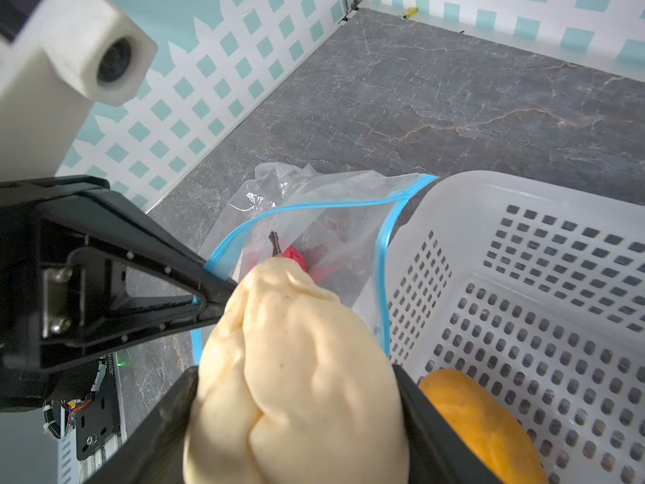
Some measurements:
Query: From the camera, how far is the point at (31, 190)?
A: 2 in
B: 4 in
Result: B
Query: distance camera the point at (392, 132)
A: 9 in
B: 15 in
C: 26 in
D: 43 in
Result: B
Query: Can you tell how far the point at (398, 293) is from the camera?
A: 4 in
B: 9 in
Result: B
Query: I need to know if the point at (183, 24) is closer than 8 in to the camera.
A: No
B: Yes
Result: A
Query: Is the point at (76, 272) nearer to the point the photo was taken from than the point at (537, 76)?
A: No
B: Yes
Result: B
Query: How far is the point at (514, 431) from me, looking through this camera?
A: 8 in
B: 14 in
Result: A
